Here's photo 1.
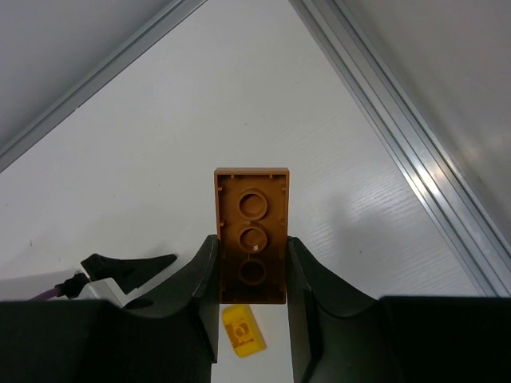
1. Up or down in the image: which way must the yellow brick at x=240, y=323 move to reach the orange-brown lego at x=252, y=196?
Up
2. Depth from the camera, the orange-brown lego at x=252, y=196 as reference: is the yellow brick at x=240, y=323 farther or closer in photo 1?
Farther
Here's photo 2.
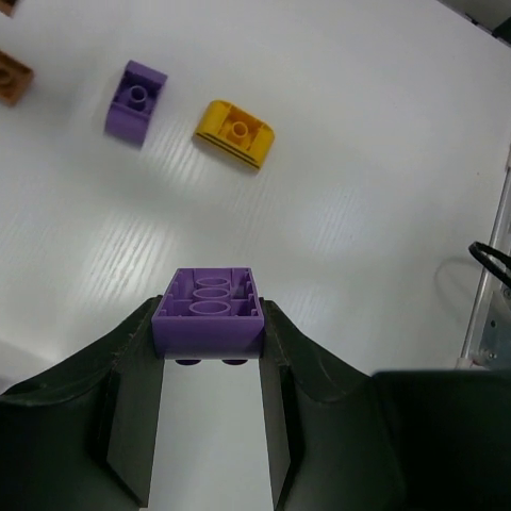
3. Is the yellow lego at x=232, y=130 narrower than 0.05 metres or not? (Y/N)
Y
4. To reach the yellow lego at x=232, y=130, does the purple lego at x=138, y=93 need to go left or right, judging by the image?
Right
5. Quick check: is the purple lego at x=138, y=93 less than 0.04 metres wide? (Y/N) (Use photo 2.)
Y
